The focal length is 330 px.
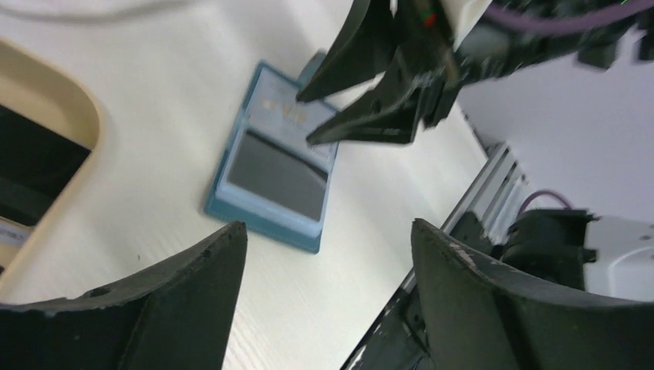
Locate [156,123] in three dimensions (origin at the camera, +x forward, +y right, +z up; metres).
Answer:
(0.245, -0.130, 0.046)

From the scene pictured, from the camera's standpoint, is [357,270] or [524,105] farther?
[524,105]

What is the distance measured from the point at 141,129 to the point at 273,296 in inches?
6.28

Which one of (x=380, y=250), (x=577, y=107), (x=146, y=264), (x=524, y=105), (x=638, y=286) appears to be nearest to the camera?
(x=146, y=264)

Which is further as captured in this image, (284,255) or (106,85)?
(284,255)

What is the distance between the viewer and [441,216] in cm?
42.4

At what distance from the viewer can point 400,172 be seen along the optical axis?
39.8 cm

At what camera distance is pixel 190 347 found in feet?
0.294

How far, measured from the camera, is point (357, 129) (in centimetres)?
23.7

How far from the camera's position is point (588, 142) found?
1.693 ft

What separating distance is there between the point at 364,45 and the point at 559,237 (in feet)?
0.782

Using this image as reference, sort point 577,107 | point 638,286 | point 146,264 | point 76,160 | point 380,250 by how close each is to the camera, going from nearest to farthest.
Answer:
1. point 76,160
2. point 146,264
3. point 638,286
4. point 380,250
5. point 577,107

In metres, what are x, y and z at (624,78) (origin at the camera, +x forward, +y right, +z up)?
(0.452, 0.399, 0.148)

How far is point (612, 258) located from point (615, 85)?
1.109ft

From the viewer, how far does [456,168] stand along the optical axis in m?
0.472

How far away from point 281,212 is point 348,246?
85 mm

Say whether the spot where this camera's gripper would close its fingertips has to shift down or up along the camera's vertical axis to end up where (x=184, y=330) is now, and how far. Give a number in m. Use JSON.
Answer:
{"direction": "down", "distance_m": 0.019}

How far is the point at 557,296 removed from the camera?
6.5 centimetres

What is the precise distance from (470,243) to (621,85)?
309 mm

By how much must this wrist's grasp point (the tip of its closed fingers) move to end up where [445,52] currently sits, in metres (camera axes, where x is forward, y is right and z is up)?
(0.013, 0.057, 0.084)

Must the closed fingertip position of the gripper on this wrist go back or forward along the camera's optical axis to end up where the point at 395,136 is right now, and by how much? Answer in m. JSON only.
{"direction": "forward", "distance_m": 0.093}

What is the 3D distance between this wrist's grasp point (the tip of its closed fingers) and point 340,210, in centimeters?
17.9

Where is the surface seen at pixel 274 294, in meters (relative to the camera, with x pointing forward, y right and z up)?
(0.266, -0.046, -0.087)

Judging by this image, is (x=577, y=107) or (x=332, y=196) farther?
(x=577, y=107)

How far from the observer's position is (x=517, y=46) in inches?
7.24

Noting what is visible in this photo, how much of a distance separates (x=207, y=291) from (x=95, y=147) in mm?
155

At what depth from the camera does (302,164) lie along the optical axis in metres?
0.299
